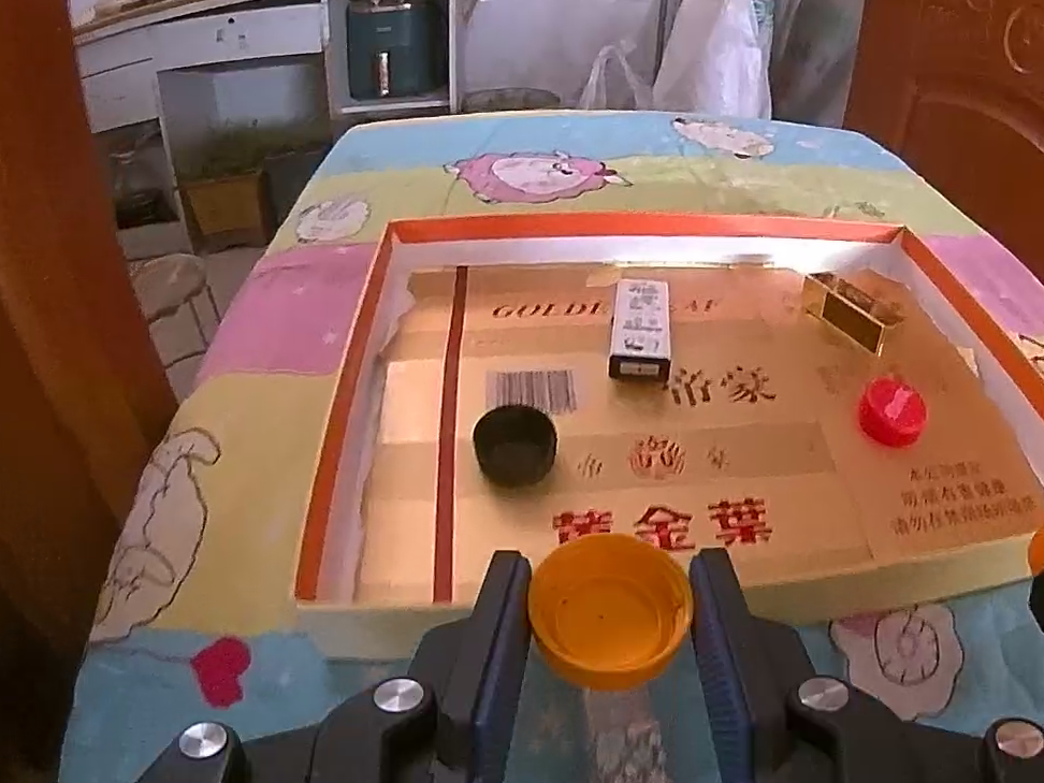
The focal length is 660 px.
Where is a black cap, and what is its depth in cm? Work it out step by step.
Pixel: (516, 444)
Opposite edges: (508, 404), (523, 488)
Span in pixels = √((523 - 508)² + (488 - 404)²) = 85 px
Physical span ≈ 3.2 cm
Depth = focal length × physical span / span in pixels = 660 × 3.2 / 85 = 24.8 cm
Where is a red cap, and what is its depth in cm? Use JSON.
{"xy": [892, 411], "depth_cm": 25.3}
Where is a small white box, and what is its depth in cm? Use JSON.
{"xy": [642, 328], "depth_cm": 28.2}
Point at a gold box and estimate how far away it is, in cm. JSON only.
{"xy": [852, 309], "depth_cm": 30.2}
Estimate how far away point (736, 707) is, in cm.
7.8
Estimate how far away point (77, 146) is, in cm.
17.0
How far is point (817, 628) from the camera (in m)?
0.194
